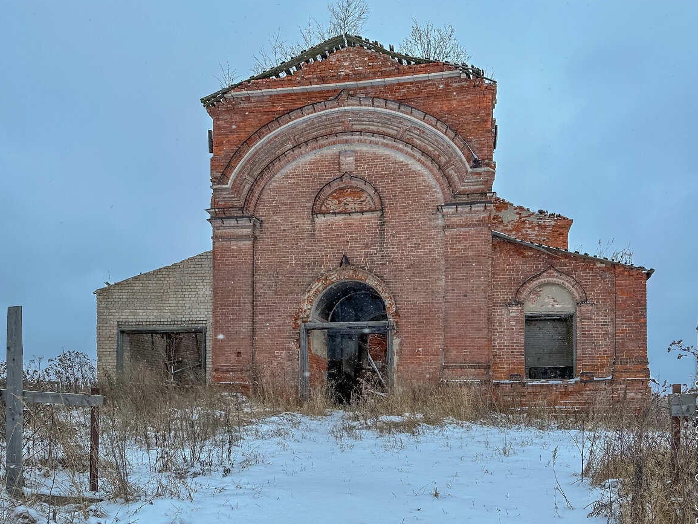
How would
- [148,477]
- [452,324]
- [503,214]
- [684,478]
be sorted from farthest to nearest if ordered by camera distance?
[503,214] → [452,324] → [148,477] → [684,478]

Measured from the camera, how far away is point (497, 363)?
1313 cm

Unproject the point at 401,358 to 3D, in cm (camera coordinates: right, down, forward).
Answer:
(109, 199, 1327)

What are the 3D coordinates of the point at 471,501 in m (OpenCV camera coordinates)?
(1.12, 2.19, 5.85)

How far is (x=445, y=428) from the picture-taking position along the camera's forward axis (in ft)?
33.2

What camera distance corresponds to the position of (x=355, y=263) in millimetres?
13767

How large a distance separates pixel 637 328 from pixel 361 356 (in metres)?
8.54

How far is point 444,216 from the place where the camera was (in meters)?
13.4

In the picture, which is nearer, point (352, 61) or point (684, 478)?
point (684, 478)

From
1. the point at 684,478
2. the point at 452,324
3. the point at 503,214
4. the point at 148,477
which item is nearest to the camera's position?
the point at 684,478

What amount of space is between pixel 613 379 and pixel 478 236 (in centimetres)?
392

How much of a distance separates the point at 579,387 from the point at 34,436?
1024 cm

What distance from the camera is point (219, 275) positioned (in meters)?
14.2

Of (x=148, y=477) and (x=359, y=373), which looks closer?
(x=148, y=477)

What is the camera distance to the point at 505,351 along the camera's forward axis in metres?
13.1

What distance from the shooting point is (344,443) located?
891 centimetres

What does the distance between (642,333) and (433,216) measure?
4838 millimetres

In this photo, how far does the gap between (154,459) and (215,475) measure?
1.05m

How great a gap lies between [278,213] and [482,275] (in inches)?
184

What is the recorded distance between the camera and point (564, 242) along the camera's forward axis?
18.0 meters

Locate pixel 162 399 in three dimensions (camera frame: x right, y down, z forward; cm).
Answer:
(-300, 220, 1024)

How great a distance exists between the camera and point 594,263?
13.2 m

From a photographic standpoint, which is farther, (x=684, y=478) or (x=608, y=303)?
(x=608, y=303)
